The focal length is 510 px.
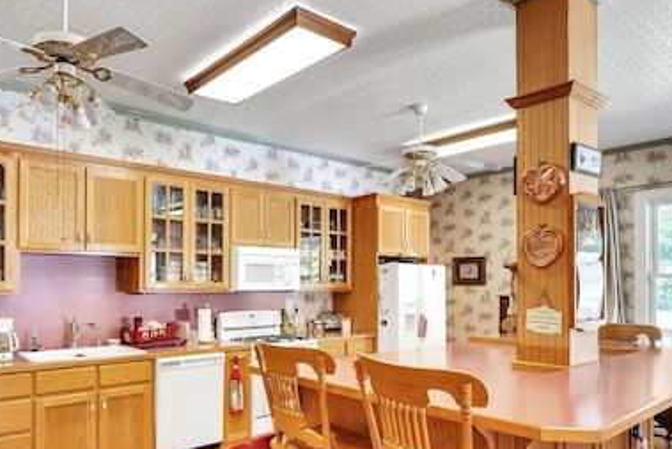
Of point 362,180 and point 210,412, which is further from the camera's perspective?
point 362,180

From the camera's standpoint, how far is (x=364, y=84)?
3.68 meters

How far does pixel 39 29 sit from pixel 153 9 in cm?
70

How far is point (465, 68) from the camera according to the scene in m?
3.48

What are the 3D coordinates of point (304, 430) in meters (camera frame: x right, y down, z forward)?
(-0.13, 0.80, 1.92)

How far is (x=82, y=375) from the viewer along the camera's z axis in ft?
9.96

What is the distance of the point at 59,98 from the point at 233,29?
1.03 meters

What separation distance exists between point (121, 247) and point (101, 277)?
370mm

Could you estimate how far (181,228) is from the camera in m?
4.04

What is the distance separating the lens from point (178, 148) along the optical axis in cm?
432

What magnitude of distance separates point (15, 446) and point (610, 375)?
10.4ft

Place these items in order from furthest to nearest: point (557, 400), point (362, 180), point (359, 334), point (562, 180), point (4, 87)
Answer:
point (362, 180) → point (359, 334) → point (4, 87) → point (562, 180) → point (557, 400)

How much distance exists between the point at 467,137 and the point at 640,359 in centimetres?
243

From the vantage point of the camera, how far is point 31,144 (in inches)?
135

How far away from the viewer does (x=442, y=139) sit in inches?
190

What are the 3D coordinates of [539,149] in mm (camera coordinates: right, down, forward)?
(928, -332, 2577)

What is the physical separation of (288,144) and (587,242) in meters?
3.22

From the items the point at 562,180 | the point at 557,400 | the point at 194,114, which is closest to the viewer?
the point at 557,400

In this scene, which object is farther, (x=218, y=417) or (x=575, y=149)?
(x=218, y=417)

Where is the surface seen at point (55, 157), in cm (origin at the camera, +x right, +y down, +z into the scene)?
(-191, -46, 334)

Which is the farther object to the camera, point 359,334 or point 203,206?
point 359,334

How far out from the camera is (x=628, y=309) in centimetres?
537

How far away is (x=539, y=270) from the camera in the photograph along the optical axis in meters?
2.53
